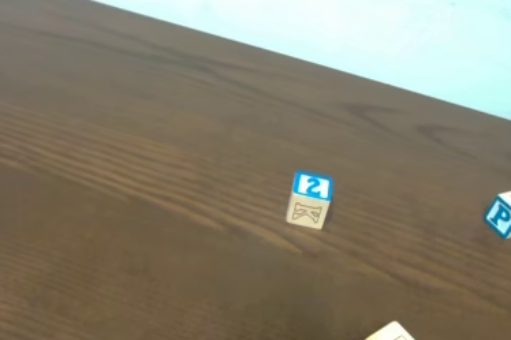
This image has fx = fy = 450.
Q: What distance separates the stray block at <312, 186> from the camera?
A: Approximately 33.6 centimeters.
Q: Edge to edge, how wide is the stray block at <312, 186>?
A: Approximately 2.8 centimeters.
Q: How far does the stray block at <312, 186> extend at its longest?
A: Approximately 4.0 centimeters.
